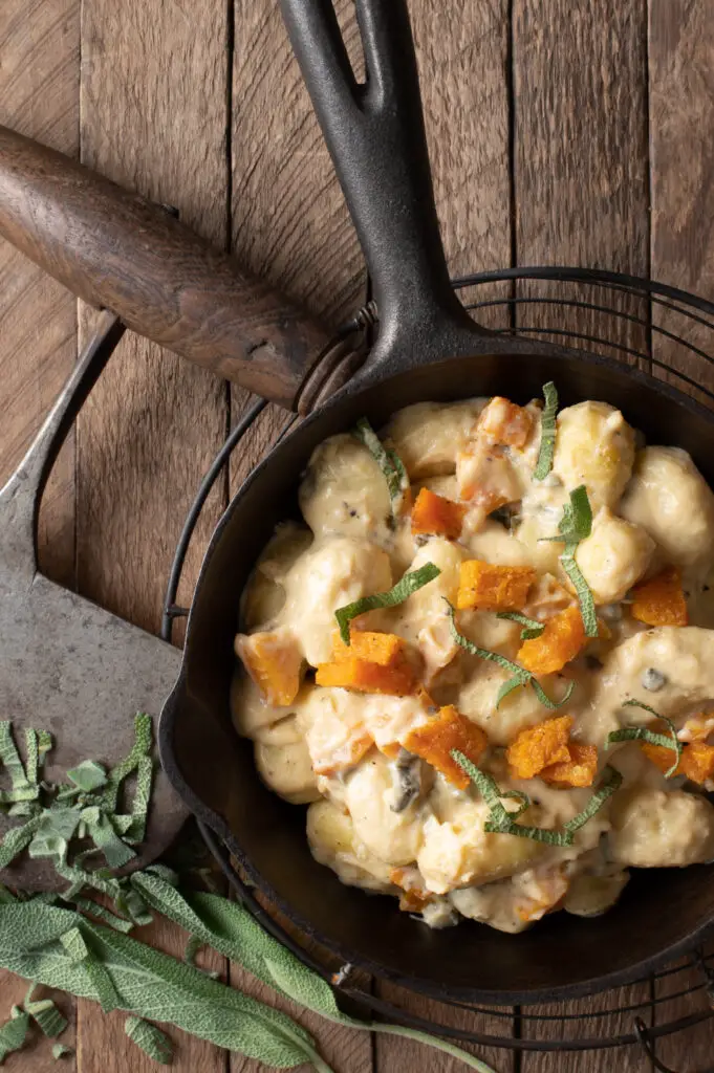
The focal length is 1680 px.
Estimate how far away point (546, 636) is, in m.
0.48
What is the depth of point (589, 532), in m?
0.49
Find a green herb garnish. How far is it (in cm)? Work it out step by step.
Position in the image: (509, 817)
Edges: (483, 798), (592, 813)
Size in the image = sqrt((592 - 483)^2 + (813 - 798)^2) = 110 px
Actual size: about 3.2 cm
Depth = focal length * actual size / size in the image = 1680 * 3.2 / 110 = 48.9 cm
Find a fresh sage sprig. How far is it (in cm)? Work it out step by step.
Position in the image: (505, 665)
Edges: (445, 601), (560, 707)
Size in the image = sqrt((560 - 445)^2 + (707 - 601)^2) = 156 px
Actual size: about 4.5 cm
Depth = focal length * actual size / size in the image = 1680 * 4.5 / 156 = 48.5 cm
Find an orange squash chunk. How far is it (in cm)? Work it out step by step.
Position in the image: (367, 677)
Edges: (316, 673), (413, 681)
Size in the image = sqrt((413 - 316)^2 + (681 - 673)^2) = 97 px
Actual size: about 2.8 cm
Depth = focal length * actual size / size in the image = 1680 * 2.8 / 97 = 48.5 cm
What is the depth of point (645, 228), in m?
0.59
